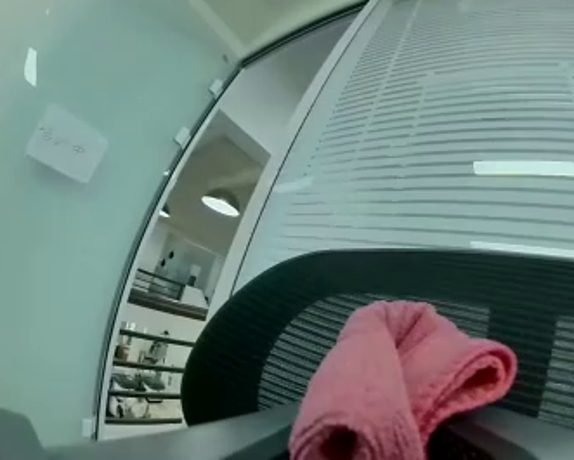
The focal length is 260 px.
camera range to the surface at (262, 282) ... 16.1 cm
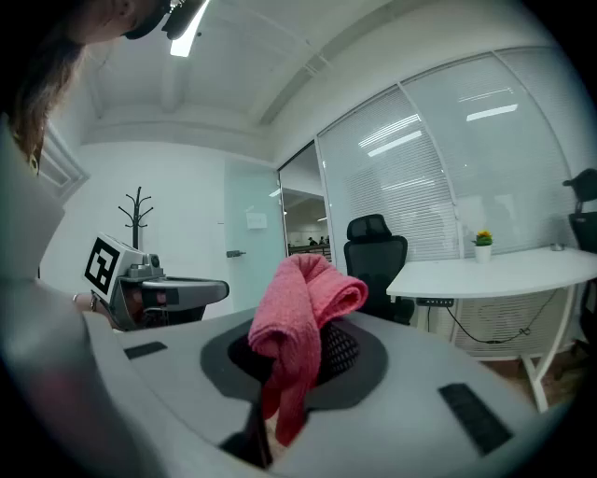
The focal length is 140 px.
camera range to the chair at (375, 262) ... 100.3 cm
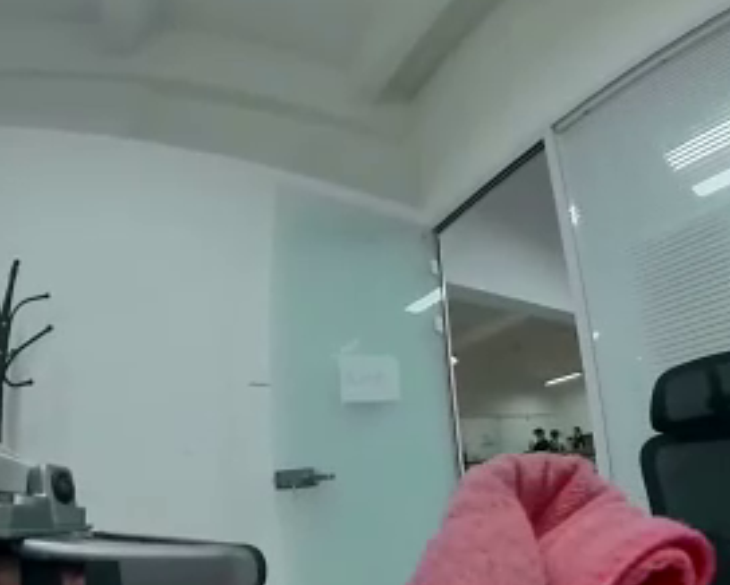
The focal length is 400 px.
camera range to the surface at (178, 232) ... 186.3 cm
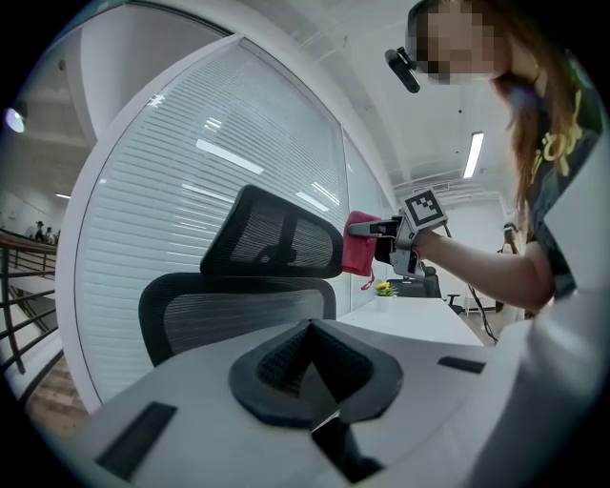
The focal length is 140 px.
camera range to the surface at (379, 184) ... 197.5 cm
